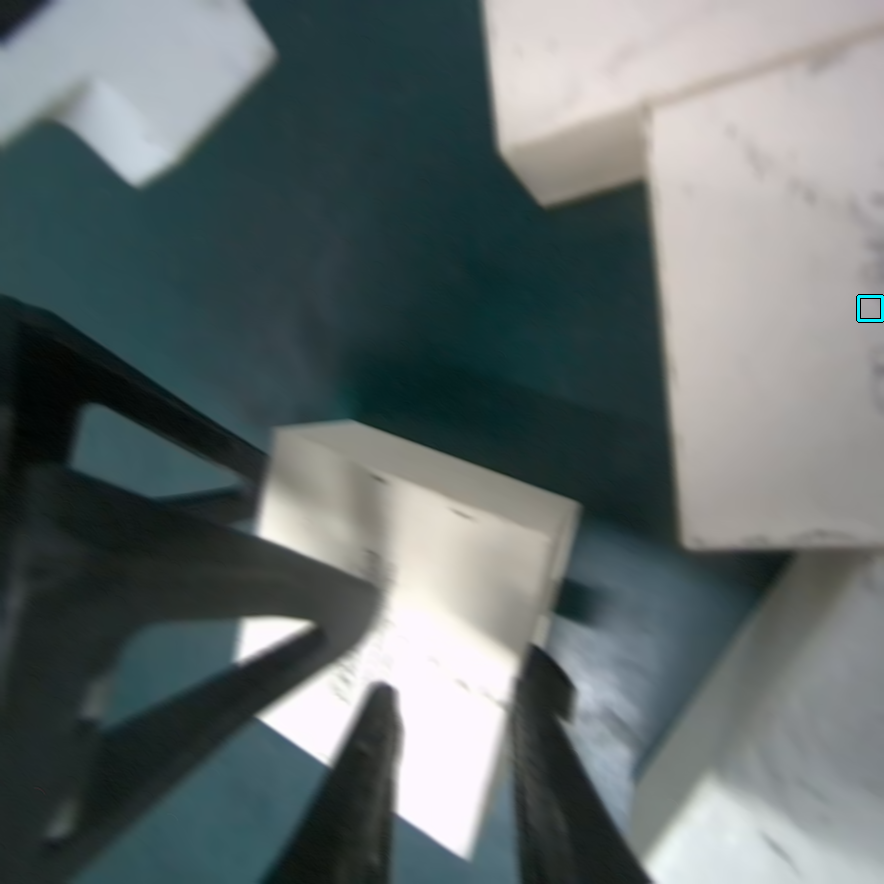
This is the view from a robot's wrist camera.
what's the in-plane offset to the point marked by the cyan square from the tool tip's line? I'd say 7.6 centimetres right and 6.8 centimetres up.
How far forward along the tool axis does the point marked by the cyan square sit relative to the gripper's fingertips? 2.5 centimetres or so.
